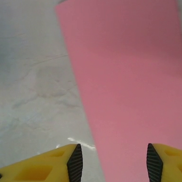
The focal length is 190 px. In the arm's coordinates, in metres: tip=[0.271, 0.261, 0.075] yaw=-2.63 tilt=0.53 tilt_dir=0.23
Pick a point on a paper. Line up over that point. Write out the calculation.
Paper: pixel (127, 87)
Spot straight below the gripper: (153, 105)
Error right in the image ~ -0.022 m
Error up in the image ~ 0.011 m
Image right, in the arm's axes = (cos(yaw), sin(yaw)) = (cos(-2.63), sin(-2.63)) = (-0.872, -0.490)
Image up, in the arm's axes = (-sin(yaw), cos(yaw)) = (0.490, -0.872)
Move = error right * image right + error up * image up = -0.022 * (-0.872, -0.490) + 0.011 * (0.490, -0.872) = (0.025, 0.001) m
Goal = tip + move = (0.271, 0.261) + (0.025, 0.001) = (0.296, 0.262) m
Distance to move = sqrt(0.025**2 + 0.001**2) = 0.025 m
Lined up before the move (within 0.02 m)? 0.025 >= 0.02, so no
